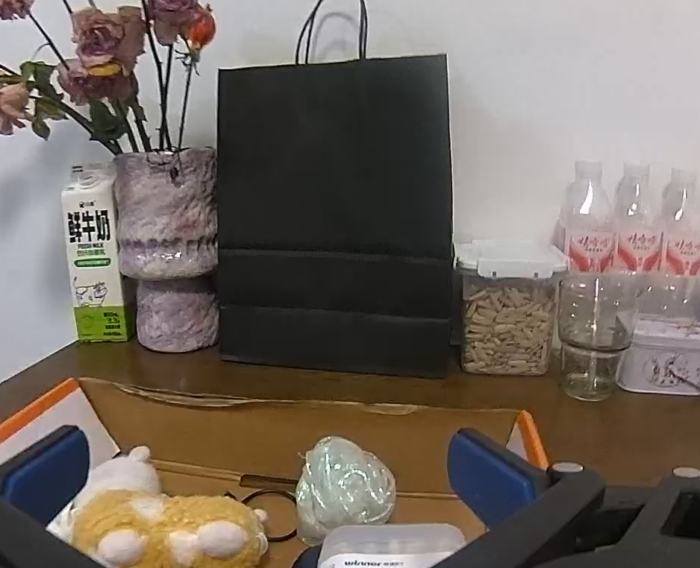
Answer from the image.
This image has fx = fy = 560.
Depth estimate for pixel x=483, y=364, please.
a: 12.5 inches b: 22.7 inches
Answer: b
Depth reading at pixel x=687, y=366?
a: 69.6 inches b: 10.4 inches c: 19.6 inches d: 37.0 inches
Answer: c
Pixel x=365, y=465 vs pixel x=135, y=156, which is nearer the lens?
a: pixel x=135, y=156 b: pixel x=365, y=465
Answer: b
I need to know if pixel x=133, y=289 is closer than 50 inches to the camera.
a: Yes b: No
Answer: a
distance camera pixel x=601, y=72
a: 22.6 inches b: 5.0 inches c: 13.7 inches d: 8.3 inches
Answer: a
